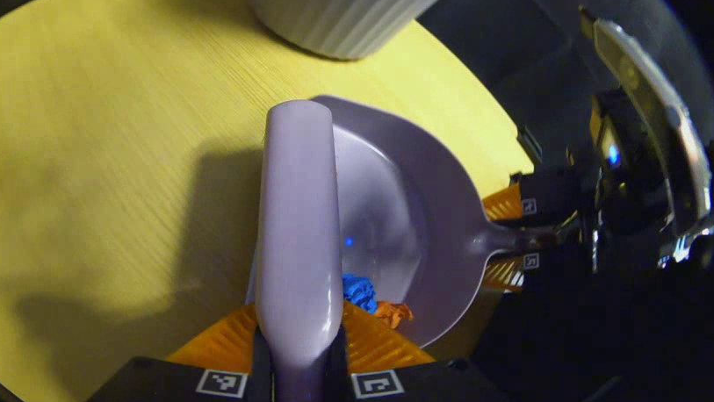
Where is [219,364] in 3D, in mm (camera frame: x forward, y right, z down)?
(76, -44, 69)

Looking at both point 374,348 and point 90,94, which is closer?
point 374,348

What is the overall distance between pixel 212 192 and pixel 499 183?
36.1 cm

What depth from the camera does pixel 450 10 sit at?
0.61m

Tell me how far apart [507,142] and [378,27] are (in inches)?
12.89

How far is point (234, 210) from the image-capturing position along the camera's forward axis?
0.19 m

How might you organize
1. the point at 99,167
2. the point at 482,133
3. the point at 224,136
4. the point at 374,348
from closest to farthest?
the point at 374,348 < the point at 99,167 < the point at 224,136 < the point at 482,133

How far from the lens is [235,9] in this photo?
0.760ft

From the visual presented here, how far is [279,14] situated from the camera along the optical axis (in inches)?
8.54

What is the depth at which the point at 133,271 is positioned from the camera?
0.456ft

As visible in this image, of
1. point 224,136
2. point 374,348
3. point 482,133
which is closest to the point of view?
point 374,348

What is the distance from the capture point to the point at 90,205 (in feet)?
0.42

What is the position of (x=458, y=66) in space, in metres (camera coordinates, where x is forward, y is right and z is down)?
(0.439, 0.202, -0.269)

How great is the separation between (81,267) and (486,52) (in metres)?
0.98

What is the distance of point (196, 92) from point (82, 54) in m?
0.14

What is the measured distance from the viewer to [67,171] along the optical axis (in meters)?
0.12

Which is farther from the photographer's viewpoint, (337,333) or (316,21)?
(316,21)

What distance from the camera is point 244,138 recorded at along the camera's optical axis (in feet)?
0.68

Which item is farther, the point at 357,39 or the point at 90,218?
the point at 357,39

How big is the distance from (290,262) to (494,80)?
898 millimetres

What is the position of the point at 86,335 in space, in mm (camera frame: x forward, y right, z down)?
(103, -176, 118)

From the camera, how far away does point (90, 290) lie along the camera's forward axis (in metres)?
0.12
